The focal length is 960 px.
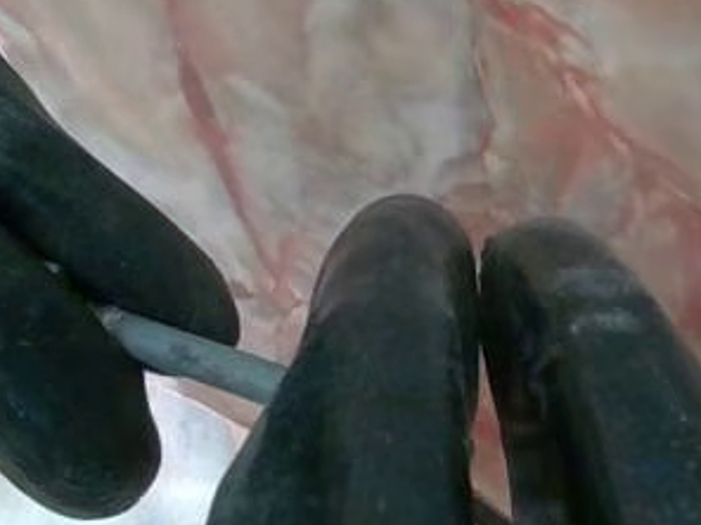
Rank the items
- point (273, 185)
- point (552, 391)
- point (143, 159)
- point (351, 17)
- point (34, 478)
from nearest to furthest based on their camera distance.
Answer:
point (552, 391)
point (34, 478)
point (351, 17)
point (273, 185)
point (143, 159)

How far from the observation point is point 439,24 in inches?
11.32

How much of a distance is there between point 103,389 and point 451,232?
48 millimetres

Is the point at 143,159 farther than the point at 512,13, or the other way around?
the point at 143,159

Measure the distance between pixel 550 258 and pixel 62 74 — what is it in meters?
0.45

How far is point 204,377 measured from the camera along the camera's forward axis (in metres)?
0.12

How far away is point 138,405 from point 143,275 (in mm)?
16

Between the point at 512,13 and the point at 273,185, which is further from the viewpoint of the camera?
the point at 273,185

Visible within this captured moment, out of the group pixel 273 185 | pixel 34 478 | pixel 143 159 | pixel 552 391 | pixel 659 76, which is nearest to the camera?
pixel 552 391

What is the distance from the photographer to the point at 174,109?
43.7 centimetres

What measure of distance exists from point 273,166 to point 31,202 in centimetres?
29.5

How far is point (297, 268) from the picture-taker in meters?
0.47

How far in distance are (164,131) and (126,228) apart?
346 millimetres

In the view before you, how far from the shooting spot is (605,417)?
0.208 feet

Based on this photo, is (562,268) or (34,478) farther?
(34,478)

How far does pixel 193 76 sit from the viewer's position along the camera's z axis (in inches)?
15.98

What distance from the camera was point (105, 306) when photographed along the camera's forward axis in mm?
125

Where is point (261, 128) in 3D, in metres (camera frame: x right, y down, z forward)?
(-0.036, -0.055, 0.398)

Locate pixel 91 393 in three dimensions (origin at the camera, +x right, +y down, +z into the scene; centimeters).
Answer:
(-3.1, 1.6, 11.8)

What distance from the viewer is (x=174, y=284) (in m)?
0.13

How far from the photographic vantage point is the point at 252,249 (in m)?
0.48

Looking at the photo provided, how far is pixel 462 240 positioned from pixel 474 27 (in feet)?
0.62

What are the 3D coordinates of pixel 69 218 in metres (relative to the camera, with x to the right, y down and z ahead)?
(-0.034, -0.005, 0.120)
